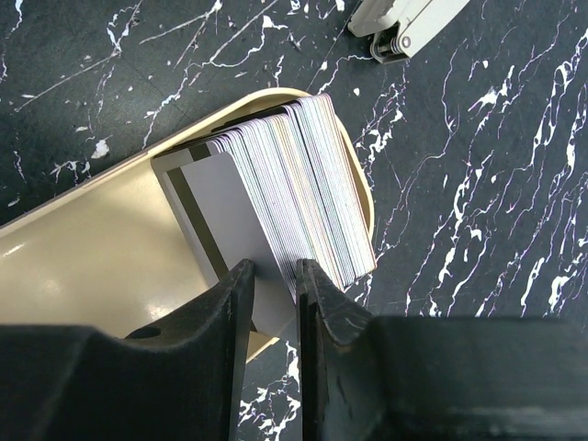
The depth at the spot at (32, 279) is 6 inches.
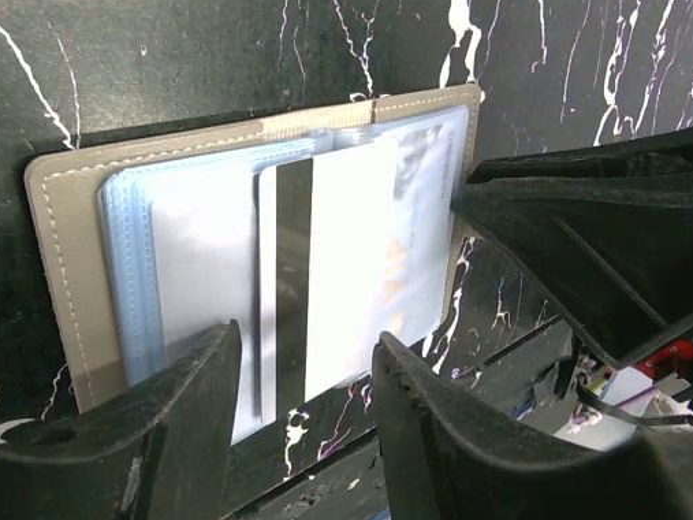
The depth at the spot at (492, 433) is 3 inches.
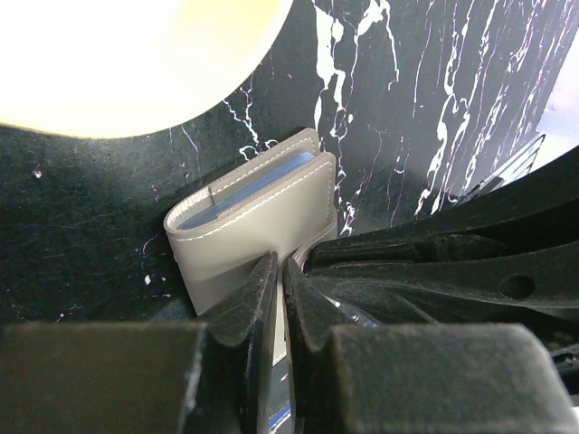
The depth at the spot at (261, 246) is 5 inches.
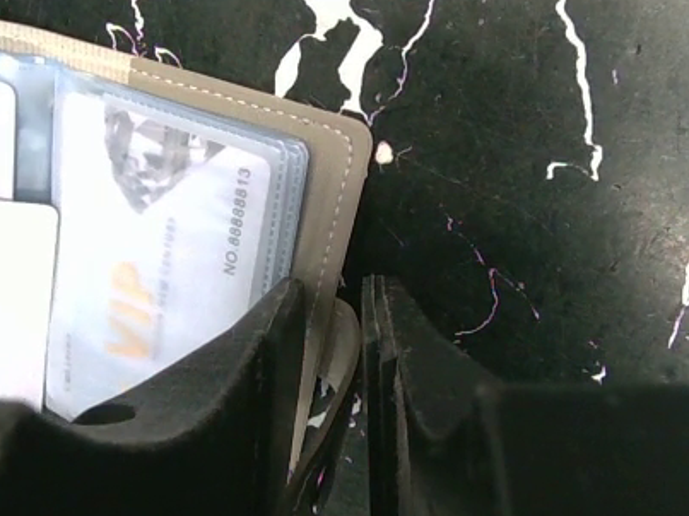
The depth at the spot at (270, 304) is 5 inches.
